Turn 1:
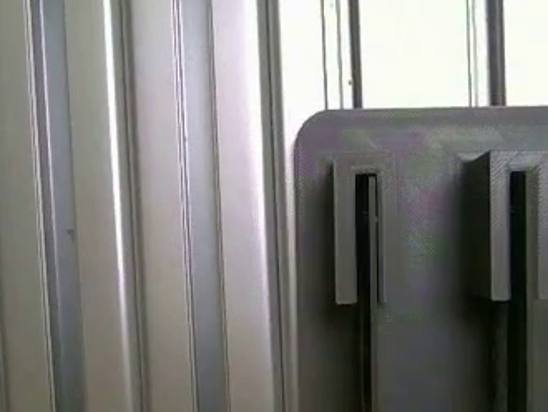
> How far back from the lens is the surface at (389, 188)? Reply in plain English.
The surface at (389, 188) sits about 17.4 centimetres away.
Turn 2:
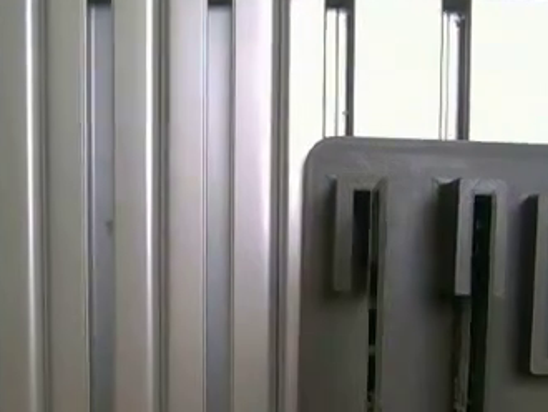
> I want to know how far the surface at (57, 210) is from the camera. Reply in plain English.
I'd say 22.9 centimetres.
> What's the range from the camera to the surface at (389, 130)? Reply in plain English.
Close to 22.5 centimetres.
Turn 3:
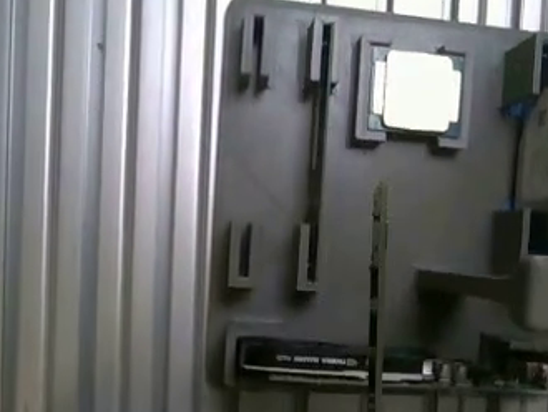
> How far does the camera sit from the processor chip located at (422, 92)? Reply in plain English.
Somewhere near 36.5 centimetres.
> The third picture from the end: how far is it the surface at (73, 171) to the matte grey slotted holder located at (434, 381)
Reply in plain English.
I'd say 11.6 centimetres.
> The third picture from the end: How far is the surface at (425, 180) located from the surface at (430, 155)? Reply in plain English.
Roughly 0.7 centimetres.
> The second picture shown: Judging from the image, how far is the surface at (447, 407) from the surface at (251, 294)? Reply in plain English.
Around 7.6 centimetres.
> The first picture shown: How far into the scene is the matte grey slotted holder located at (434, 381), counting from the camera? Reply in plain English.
Approximately 16.9 centimetres.
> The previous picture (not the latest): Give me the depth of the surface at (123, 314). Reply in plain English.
It's 22.4 centimetres away.
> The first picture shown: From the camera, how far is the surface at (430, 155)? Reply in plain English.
It's about 17.4 centimetres away.
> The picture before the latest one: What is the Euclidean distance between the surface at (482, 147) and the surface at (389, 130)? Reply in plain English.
Straight line: 3.1 centimetres.
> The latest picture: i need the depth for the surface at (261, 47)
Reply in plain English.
Its depth is about 36.9 centimetres.
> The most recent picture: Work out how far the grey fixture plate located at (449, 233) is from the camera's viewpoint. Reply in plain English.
Roughly 37.5 centimetres.
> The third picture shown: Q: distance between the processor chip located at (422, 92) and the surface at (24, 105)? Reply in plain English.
Close to 21.6 centimetres.
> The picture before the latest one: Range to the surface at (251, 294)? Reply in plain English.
Its depth is about 22.3 centimetres.
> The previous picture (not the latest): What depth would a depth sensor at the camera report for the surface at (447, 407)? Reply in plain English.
Estimated at 20.8 centimetres.
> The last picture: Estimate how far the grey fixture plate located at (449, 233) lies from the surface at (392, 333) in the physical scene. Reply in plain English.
They're about 6.7 centimetres apart.
